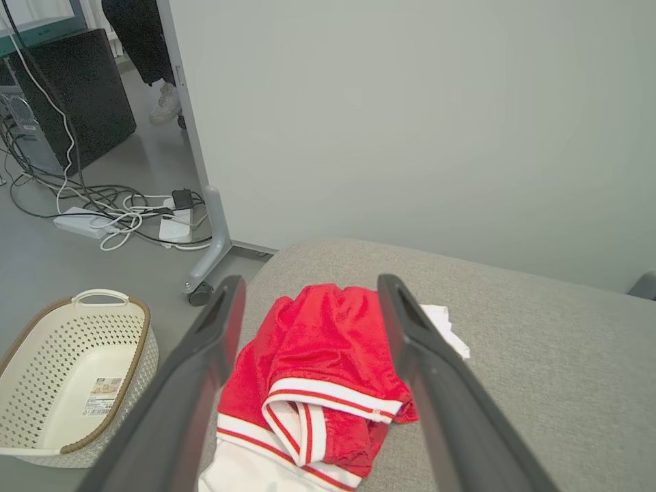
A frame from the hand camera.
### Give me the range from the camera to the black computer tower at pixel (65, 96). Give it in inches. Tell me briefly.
It's roughly 44.5 inches from the lens.

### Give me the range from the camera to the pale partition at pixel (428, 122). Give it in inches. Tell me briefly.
It's roughly 21.5 inches from the lens.

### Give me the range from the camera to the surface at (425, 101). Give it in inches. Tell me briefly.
It's roughly 20.8 inches from the lens.

